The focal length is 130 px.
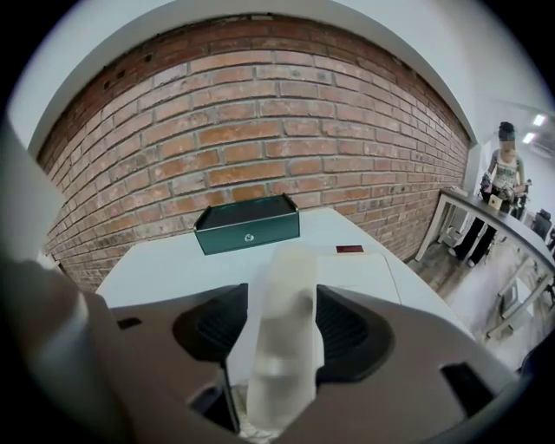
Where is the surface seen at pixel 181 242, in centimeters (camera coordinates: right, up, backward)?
(-31.7, -6.8, -36.3)

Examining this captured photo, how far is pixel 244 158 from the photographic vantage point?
1.153 feet

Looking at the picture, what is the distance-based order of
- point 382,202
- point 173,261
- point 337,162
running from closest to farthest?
point 173,261 → point 337,162 → point 382,202

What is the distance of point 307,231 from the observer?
0.35 metres

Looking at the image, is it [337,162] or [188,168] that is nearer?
[188,168]

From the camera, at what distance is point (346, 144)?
0.39 m

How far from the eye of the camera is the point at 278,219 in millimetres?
297

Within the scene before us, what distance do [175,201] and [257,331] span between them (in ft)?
1.41

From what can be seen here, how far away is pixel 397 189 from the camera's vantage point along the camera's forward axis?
1.763 ft

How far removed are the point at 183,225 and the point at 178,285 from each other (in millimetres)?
244

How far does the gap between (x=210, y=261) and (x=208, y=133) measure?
1.116 ft

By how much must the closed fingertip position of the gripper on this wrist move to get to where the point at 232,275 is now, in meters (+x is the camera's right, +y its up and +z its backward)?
(-0.088, -0.056, -0.138)

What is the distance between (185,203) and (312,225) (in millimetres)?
406

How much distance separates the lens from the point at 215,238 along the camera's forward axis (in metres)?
0.28

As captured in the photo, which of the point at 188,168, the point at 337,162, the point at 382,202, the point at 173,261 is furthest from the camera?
the point at 382,202

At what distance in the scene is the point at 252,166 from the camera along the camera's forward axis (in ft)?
1.20

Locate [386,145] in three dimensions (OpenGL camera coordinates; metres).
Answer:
(0.451, 0.324, -0.418)

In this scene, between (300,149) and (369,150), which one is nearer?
(300,149)

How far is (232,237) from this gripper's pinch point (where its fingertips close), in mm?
212

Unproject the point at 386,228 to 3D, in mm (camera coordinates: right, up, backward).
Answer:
(622, -42, -645)

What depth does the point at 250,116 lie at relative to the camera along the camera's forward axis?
0.990 ft

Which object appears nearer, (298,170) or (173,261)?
(173,261)

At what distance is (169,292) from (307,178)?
484mm

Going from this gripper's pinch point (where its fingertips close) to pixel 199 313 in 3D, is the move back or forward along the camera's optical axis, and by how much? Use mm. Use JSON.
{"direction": "back", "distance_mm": 60}

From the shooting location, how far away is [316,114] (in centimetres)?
33.0

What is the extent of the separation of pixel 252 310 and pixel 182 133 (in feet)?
1.52

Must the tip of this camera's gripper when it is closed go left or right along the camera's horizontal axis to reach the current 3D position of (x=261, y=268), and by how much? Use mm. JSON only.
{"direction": "left", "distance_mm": 31}
